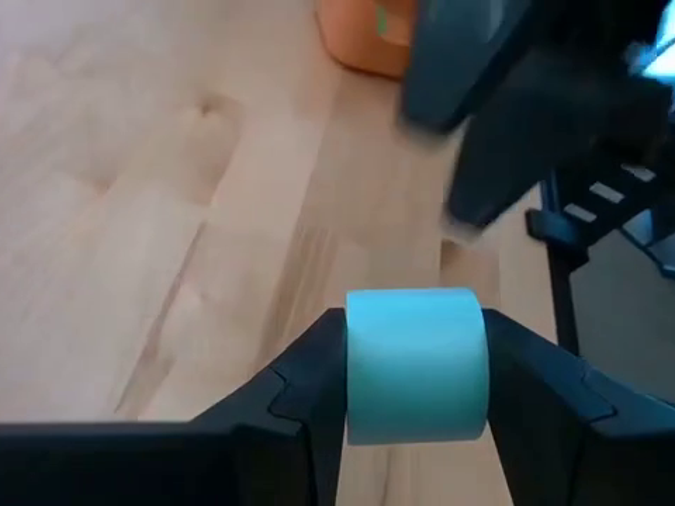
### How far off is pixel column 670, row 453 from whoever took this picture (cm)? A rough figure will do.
4

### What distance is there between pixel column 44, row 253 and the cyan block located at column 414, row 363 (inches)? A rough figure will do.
7

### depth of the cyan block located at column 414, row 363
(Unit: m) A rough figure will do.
0.09

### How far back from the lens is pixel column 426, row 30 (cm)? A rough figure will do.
9

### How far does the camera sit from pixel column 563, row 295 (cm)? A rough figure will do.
31

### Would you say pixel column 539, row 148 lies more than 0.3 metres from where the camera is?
No

